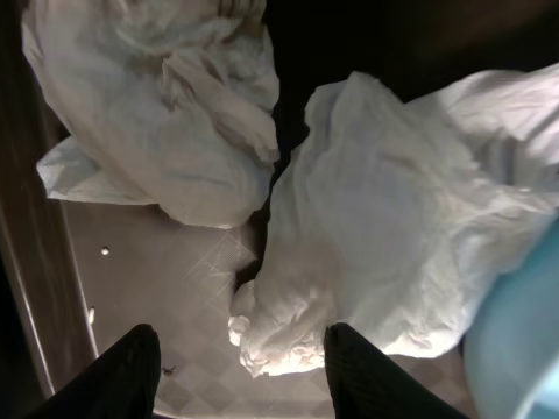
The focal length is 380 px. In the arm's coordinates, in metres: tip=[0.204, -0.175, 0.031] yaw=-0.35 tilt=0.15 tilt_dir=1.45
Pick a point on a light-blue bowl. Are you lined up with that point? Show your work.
Light-blue bowl: pixel (536, 339)
Where the gripper would land: (239, 273)
Gap right in the picture ≈ 0.073 m
Gap up in the picture ≈ 0.004 m
Picture right, in the arm's axes = (cos(yaw), sin(yaw)) = (cos(-0.35), sin(-0.35)) = (0.939, -0.343)
Picture up, in the arm's axes = (-sin(yaw), cos(yaw)) = (0.343, 0.939)
Move = gap right * picture right + gap up * picture up = 0.073 * (0.939, -0.343) + 0.004 * (0.343, 0.939) = (0.070, -0.021) m
Goal = tip + move = (0.204, -0.175) + (0.070, -0.021) = (0.274, -0.196) m
Length of the move = sqrt(0.070^2 + (-0.021)^2) = 0.073 m
Lined up (within 0.02 m)? 0.073 >= 0.02, so no
